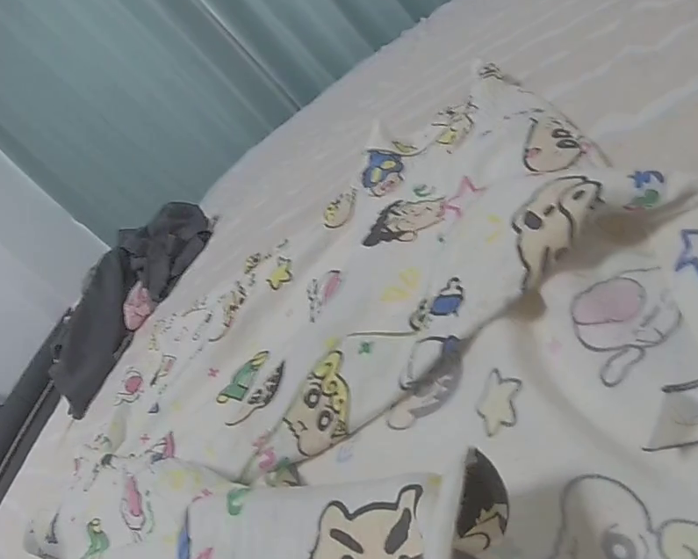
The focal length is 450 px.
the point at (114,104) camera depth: 196.6 cm.
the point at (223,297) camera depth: 47.1 cm.
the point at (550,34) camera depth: 37.1 cm.
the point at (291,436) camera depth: 20.1 cm.
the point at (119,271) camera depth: 84.2 cm.
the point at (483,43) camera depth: 50.6 cm.
